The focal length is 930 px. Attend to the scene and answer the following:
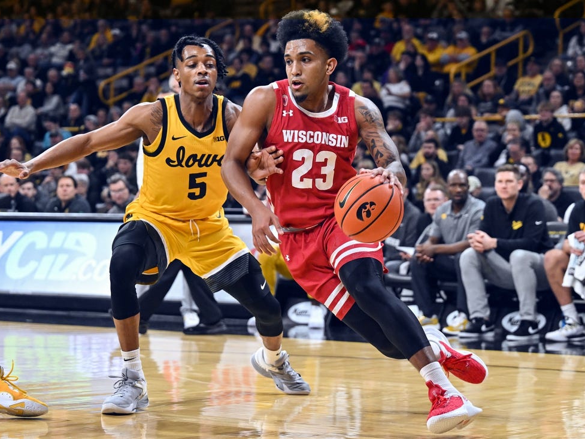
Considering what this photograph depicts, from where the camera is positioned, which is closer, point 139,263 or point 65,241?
point 139,263

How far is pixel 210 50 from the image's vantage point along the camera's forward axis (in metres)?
5.28

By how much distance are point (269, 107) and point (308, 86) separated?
232mm

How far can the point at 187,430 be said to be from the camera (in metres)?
4.25

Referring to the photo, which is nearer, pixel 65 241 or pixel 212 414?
pixel 212 414

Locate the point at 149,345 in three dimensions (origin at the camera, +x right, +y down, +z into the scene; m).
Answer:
(-1.20, 1.06, 7.78)

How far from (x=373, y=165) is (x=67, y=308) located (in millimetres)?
3776

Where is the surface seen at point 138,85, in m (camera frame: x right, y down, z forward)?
(-2.94, -2.55, 17.65)

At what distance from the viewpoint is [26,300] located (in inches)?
404

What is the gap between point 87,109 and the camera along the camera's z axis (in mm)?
17371

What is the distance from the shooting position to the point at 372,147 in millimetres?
4594

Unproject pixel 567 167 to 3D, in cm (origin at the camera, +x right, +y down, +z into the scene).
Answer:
(331, -63, 1112)

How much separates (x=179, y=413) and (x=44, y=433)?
80 cm

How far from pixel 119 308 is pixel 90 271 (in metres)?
5.20

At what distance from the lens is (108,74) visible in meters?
18.7

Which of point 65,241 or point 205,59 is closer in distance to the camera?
point 205,59

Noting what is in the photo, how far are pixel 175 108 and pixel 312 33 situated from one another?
1.02m

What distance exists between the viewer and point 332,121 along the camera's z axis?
4.69 meters

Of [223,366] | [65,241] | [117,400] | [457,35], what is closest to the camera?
[117,400]

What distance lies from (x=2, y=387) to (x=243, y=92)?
11.9 m

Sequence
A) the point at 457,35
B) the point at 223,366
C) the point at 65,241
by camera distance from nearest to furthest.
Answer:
the point at 223,366, the point at 65,241, the point at 457,35

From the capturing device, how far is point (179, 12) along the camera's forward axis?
765 inches

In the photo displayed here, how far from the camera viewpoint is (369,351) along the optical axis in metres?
7.51
